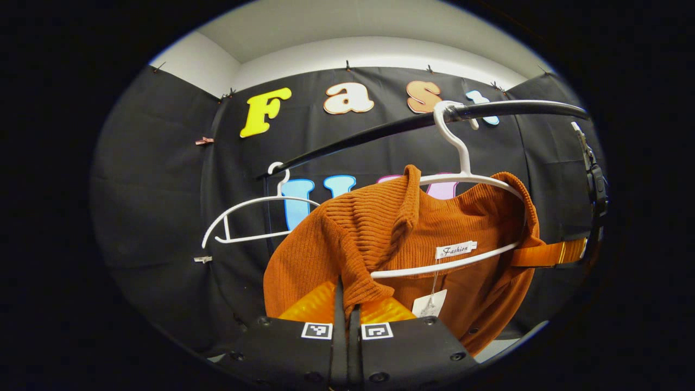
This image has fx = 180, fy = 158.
What's the distance from my viewpoint to the black rail at [380, 130]?
Answer:
199 millimetres.
I'm wondering how far the black rail at [380, 130] is from the spot at [429, 97].
Answer:
774 millimetres.
Which is the closer of the two, the spot at [221, 160] or the spot at [335, 320]?
Answer:
The spot at [335, 320].
Which is at less depth: the spot at [481, 171] or the spot at [223, 167]?
Answer:
The spot at [481, 171].
Tell me if the spot at [429, 97] is beyond 330 millimetres from the camera. (yes/no)
Answer:
Yes.
Given 400 millimetres, is the spot at [476, 173] nearer the camera than that? (yes/no)
Answer:
No.
In the actual world, the spot at [375, 118] is how far from the spot at [223, 167]?
Answer:
821 millimetres.
What's the distance to the spot at [375, 118] from the camera position?
Answer:
708 millimetres.
